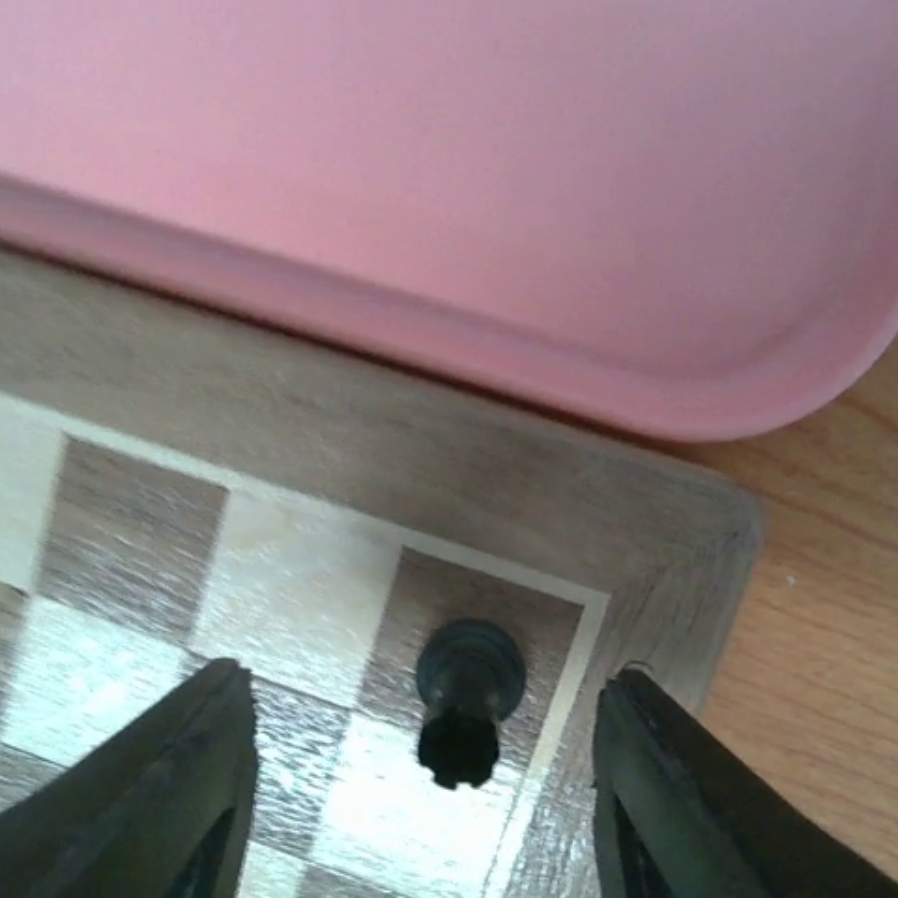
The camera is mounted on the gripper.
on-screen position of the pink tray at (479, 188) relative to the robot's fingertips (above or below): Above
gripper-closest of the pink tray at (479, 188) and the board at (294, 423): The board
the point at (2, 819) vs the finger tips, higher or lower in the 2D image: Lower
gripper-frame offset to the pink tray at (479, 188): 0.8 cm to the right, then 5.7 cm up, then 6.9 cm forward
